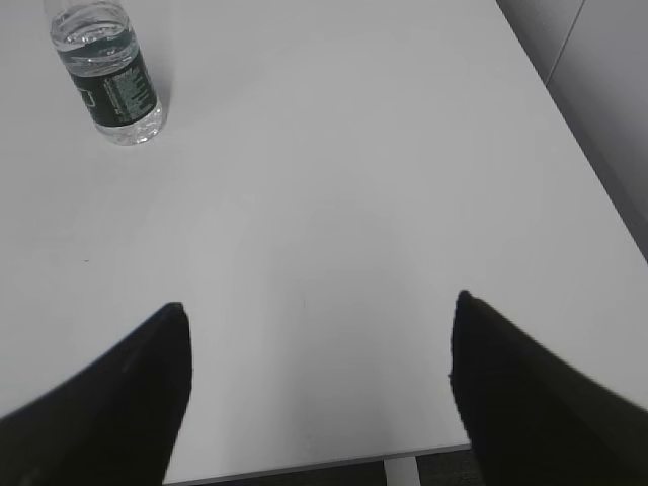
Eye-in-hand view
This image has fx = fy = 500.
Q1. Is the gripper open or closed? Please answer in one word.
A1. Open

Q2. Of point (377, 62) and the bottle located at (109, 77), which sits deeper in the scene?
A2. Point (377, 62).

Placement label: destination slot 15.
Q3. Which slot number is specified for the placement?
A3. Slot 15

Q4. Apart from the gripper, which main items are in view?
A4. A clear bottle with a dark green label and a white table are in view.

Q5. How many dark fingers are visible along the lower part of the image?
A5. There are two dark fingers visible.

